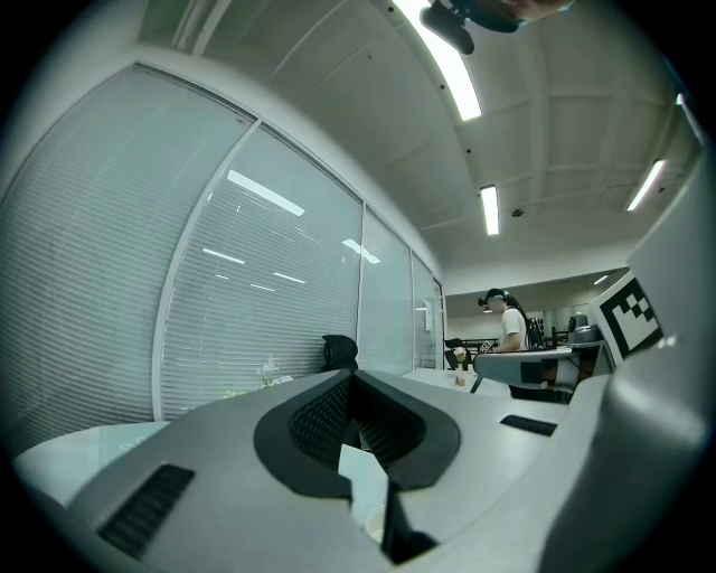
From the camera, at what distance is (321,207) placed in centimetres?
110.0

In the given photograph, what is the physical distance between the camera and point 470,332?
5.089m

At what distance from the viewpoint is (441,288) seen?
363.4 cm

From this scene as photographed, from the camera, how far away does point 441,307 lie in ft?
11.301

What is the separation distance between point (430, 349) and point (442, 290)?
177.6 cm

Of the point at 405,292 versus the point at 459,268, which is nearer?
the point at 405,292

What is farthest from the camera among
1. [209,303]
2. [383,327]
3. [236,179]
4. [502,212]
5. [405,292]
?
[502,212]

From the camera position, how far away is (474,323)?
5.075 metres

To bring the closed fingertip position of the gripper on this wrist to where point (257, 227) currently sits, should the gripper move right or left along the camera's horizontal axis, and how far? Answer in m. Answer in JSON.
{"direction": "left", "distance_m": 0.494}

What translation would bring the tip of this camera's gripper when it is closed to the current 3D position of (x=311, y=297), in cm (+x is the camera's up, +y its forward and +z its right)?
(-0.5, 83.5, -25.9)

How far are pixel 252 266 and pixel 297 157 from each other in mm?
862

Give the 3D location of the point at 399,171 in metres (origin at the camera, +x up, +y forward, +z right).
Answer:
(1.769, 2.256, 0.679)

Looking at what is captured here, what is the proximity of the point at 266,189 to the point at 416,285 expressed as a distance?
6.755 ft

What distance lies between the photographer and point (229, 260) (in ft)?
2.089

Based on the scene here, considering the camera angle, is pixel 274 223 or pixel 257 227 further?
pixel 274 223

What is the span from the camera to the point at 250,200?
72.0 cm

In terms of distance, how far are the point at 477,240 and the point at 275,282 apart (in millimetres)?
4370

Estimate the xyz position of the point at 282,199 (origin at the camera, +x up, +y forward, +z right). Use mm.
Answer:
(504, 868, -421)

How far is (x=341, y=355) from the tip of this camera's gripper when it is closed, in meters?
0.826

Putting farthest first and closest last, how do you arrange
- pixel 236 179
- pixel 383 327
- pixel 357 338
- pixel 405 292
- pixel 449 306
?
pixel 449 306
pixel 405 292
pixel 383 327
pixel 357 338
pixel 236 179

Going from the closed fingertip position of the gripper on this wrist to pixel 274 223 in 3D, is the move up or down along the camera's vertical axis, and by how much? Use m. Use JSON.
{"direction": "up", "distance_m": 0.394}

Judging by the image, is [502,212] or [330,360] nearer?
[330,360]

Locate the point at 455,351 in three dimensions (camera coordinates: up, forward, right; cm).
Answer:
(-66.9, 152.5, 102.8)

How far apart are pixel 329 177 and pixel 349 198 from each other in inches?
9.89

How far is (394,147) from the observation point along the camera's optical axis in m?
1.892

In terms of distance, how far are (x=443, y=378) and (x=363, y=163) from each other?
2427 mm

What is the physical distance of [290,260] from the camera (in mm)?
873
